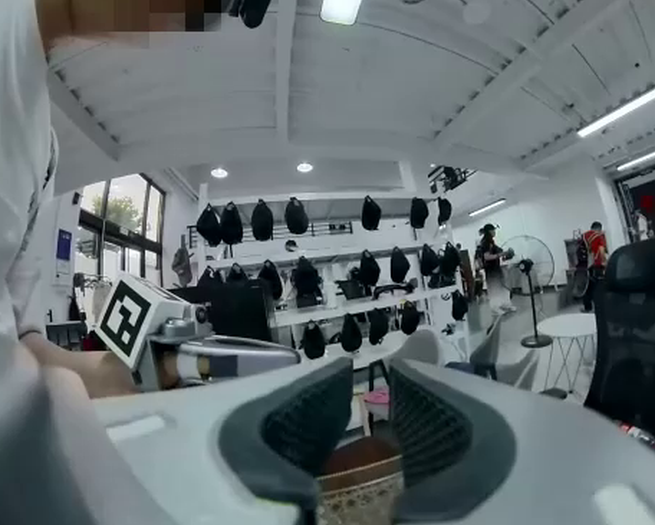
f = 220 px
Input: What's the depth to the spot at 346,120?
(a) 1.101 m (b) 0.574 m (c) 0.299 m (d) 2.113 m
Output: (d)
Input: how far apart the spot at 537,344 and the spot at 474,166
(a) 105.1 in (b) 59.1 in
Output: (a)
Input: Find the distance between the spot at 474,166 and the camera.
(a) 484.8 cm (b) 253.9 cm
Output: (b)
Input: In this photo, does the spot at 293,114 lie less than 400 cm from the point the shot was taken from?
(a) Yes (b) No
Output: (a)
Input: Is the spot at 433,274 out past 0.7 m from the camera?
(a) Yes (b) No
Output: (a)
